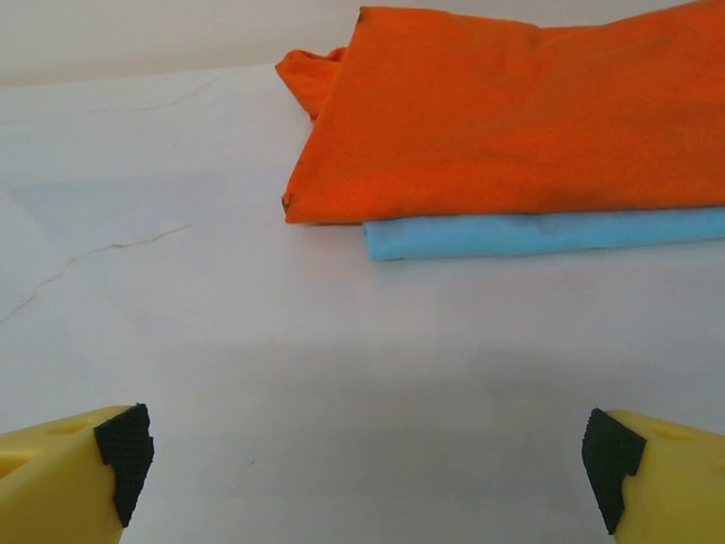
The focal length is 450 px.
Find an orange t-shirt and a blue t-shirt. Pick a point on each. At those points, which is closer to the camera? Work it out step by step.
Orange t-shirt: pixel (510, 113), depth ≈ 23.6 cm
Blue t-shirt: pixel (544, 235), depth ≈ 21.4 cm
Compare the depths: 21.4 < 23.6
Closer to the camera: blue t-shirt
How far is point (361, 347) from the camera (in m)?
0.196
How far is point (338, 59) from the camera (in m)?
0.322
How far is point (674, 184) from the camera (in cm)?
19.6
